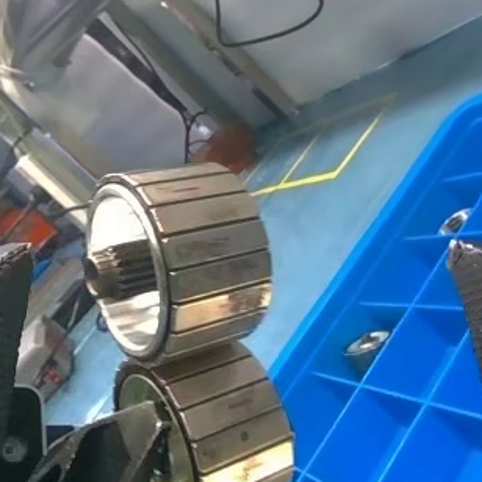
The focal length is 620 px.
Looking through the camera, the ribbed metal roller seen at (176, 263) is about 10.7 cm away.
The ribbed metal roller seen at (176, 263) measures 3.5 cm across.
